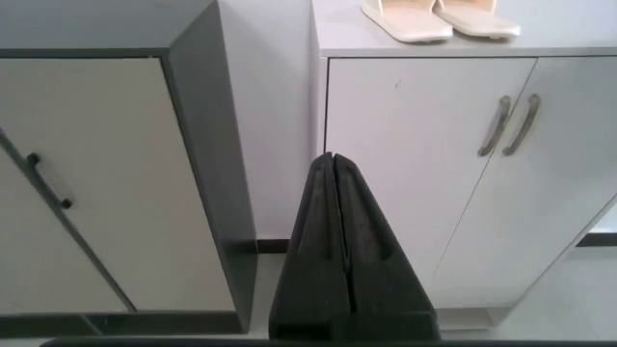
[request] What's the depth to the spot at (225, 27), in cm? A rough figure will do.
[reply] The depth is 58 centimetres.
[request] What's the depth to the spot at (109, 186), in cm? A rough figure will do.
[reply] The depth is 47 centimetres.
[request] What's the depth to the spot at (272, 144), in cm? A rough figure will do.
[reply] The depth is 73 centimetres.
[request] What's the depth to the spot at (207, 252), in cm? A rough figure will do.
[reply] The depth is 56 centimetres.
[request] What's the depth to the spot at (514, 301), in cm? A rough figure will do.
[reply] The depth is 70 centimetres.
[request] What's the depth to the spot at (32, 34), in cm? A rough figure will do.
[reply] The depth is 39 centimetres.
